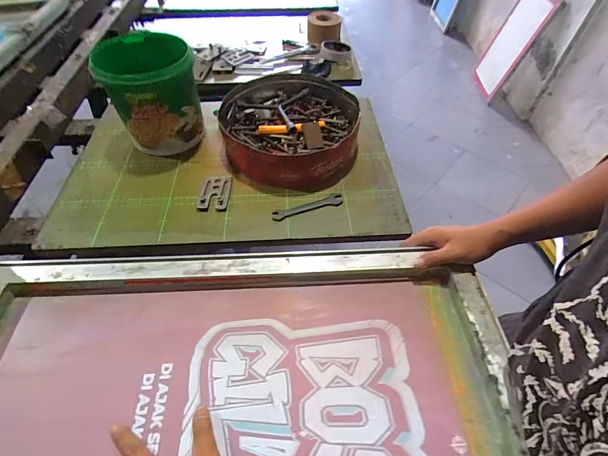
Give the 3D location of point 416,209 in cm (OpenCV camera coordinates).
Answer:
(59.7, -10.0, 175.3)

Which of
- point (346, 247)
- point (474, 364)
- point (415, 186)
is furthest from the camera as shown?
point (415, 186)

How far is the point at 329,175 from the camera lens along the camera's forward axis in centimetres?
59.6

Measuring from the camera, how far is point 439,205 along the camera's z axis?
1.81 m

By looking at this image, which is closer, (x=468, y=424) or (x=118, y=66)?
(x=468, y=424)

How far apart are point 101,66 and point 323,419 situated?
62.9 centimetres

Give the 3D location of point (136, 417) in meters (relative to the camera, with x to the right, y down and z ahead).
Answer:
(-0.186, 0.211, 0.368)

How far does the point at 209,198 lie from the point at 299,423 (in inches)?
14.55

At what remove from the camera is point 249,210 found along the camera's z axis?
0.56 metres

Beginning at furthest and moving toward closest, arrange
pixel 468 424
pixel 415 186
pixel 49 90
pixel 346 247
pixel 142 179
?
pixel 415 186
pixel 49 90
pixel 142 179
pixel 346 247
pixel 468 424

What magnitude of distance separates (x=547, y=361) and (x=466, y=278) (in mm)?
161

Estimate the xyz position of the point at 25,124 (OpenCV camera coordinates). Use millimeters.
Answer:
(-536, -199, 637)

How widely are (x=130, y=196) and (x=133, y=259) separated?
164 millimetres

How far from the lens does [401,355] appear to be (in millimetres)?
412

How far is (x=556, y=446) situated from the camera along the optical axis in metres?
0.27

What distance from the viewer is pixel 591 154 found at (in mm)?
1680

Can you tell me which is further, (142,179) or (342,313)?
(142,179)

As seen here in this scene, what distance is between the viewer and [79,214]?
1.810 ft

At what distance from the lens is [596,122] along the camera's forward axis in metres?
1.68

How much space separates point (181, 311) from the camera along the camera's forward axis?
1.488 ft

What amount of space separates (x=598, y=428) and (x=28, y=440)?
54.4cm

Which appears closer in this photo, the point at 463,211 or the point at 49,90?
the point at 49,90

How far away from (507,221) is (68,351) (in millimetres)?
597
